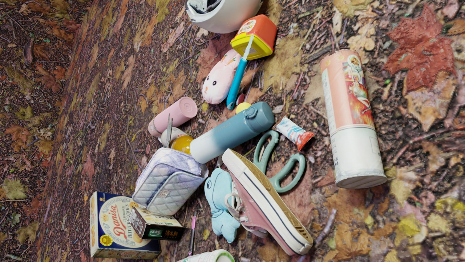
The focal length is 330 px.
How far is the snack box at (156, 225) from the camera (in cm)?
86.8
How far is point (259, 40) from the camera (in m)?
0.737
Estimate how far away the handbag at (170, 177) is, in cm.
83.8
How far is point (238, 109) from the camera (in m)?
0.804
